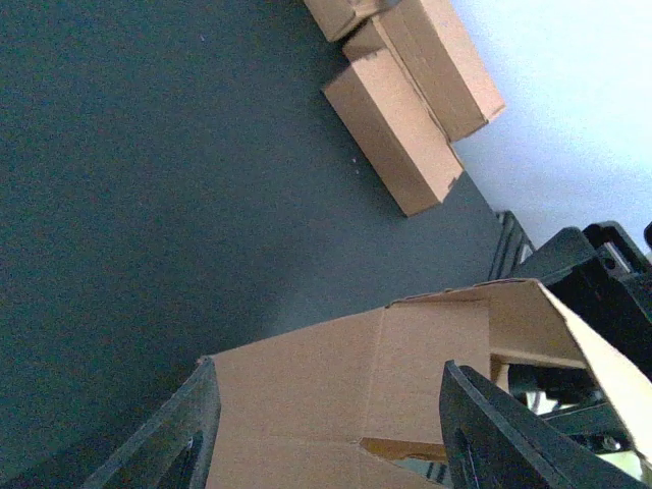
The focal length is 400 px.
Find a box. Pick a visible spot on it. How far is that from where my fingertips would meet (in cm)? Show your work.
Where the fingertips would meet: pixel (329, 385), depth ≈ 9.6 cm
Box: pixel (372, 97), depth ≈ 43.4 cm
Ahead = object depth - fingertip depth = 43.4 - 9.6 = 33.8 cm
Right of the fingertips ≈ 4.9 cm
Down from the fingertips ≈ -19.6 cm
Total distance = √(ahead² + right² + down²) = √(33.8² + 4.9² + (-19.6)²) = 39.4 cm
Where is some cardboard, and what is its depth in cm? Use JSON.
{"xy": [424, 35], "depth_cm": 47.9}
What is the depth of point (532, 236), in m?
0.725
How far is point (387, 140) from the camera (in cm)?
45.1
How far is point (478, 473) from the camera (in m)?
0.079
